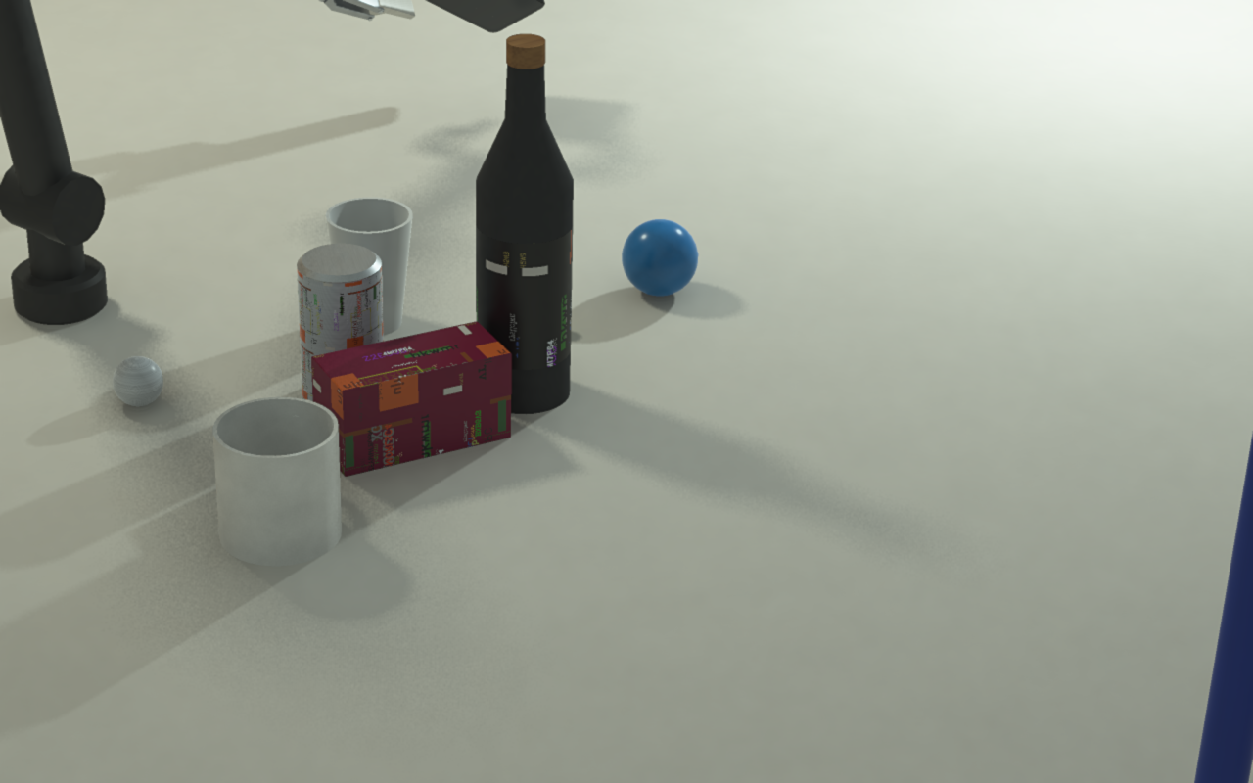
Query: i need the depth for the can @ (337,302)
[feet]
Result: 6.4 feet.
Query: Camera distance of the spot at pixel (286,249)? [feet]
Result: 7.4 feet.
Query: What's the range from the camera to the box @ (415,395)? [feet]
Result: 6.3 feet.
